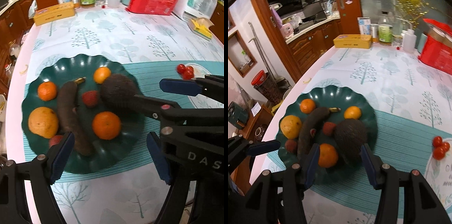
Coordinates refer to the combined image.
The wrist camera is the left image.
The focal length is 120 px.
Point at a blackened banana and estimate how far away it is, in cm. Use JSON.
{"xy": [70, 115], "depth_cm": 18.3}
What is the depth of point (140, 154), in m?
0.198
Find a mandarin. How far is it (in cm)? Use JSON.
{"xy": [106, 125], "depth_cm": 17.9}
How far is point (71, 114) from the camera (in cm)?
18.4
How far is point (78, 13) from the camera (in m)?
0.412
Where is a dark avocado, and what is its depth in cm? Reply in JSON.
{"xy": [116, 92], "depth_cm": 18.8}
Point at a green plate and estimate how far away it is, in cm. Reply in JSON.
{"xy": [78, 62], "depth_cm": 25.7}
